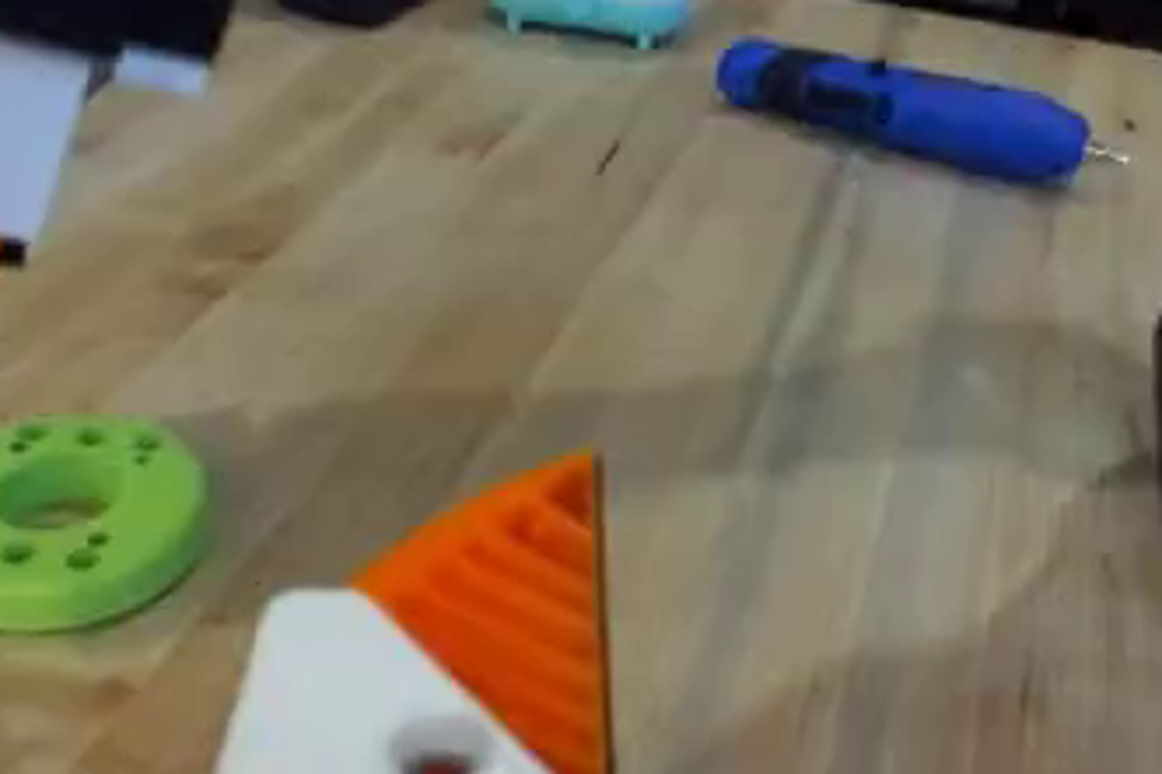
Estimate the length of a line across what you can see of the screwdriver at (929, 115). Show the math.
Physical size ≈ 23.7 cm
Edges: (718, 69), (1124, 159)
Size in the image = √((1124 − 718)² + (159 − 69)²) = 416 px
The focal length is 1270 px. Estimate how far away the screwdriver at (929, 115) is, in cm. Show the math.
Depth = focal length × physical size / size in the image = 1270 × 23.7 / 416 = 72.4 cm
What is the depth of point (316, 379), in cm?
48.8
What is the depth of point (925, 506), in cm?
45.7
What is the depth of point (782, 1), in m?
0.899
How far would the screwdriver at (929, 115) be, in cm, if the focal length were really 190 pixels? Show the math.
Depth = focal length × physical size / size in the image = 190 × 23.7 / 416 = 10.8 cm
